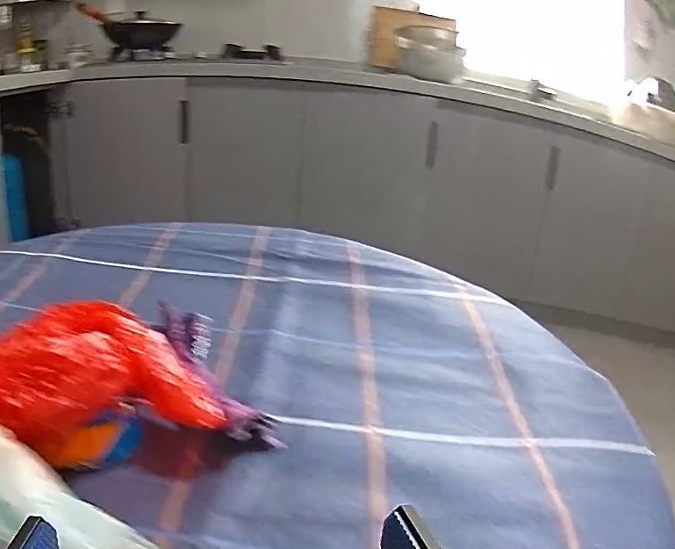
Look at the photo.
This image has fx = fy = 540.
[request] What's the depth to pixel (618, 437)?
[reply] 295 millimeters
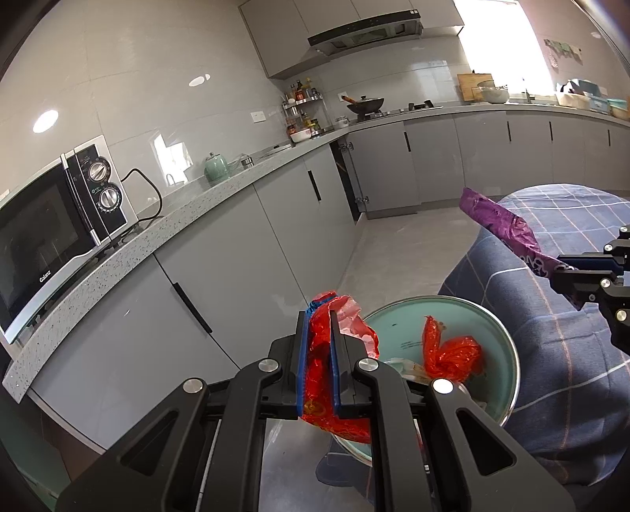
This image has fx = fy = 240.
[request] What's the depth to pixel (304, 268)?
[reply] 958 millimeters
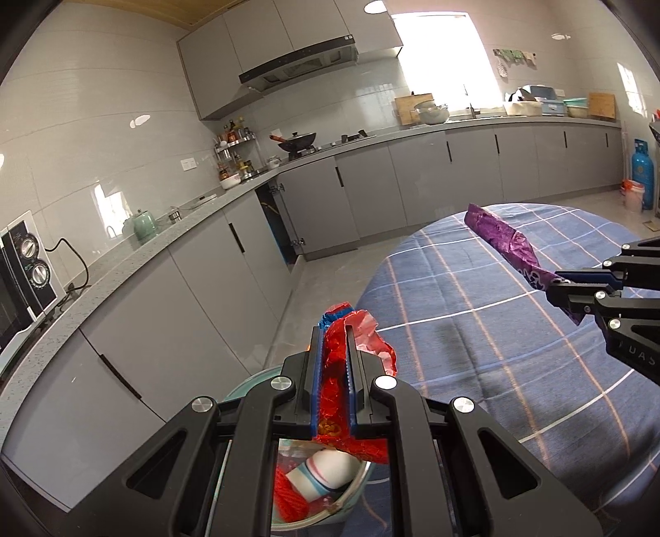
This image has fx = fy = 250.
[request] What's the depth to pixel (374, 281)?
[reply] 414 millimeters
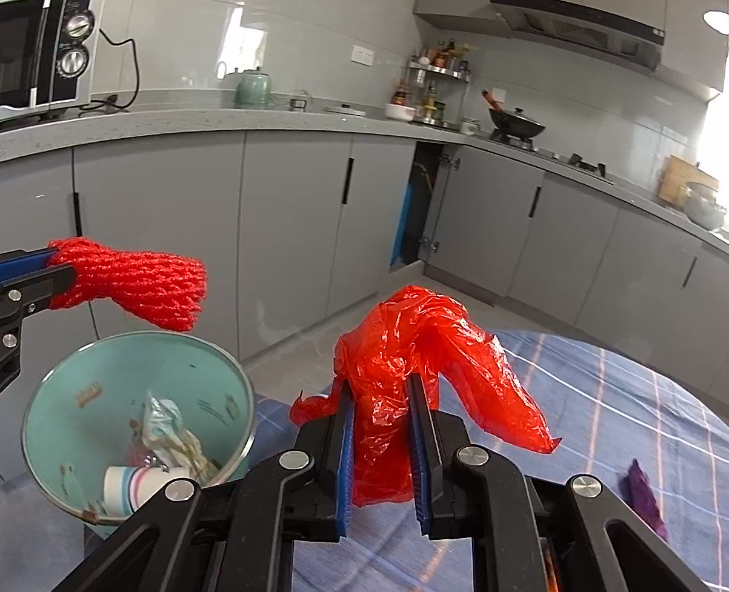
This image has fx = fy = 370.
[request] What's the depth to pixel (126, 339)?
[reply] 336 millimeters
